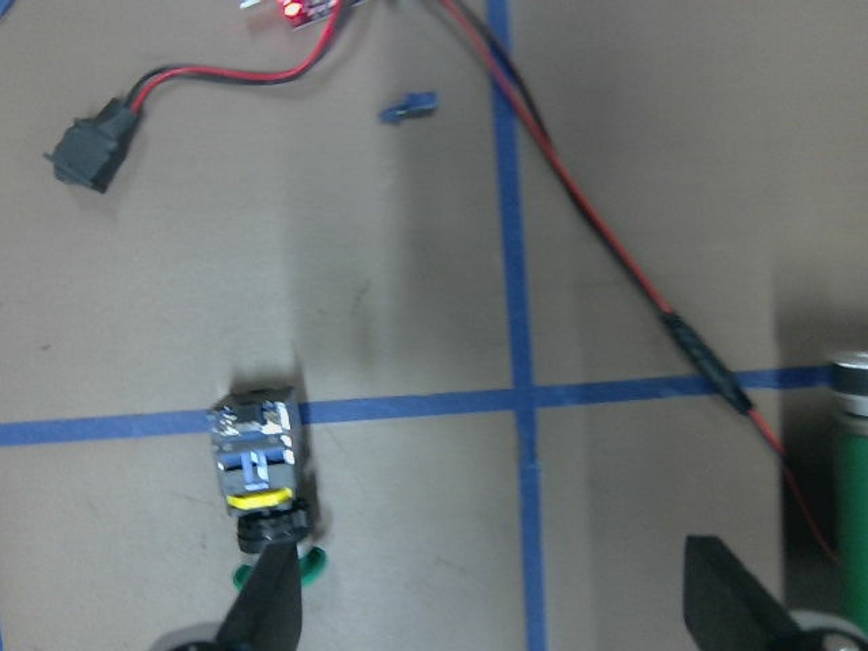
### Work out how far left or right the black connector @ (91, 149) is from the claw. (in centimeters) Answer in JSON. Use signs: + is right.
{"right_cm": -14.9}

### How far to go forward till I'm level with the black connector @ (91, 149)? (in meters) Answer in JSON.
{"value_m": 0.099}

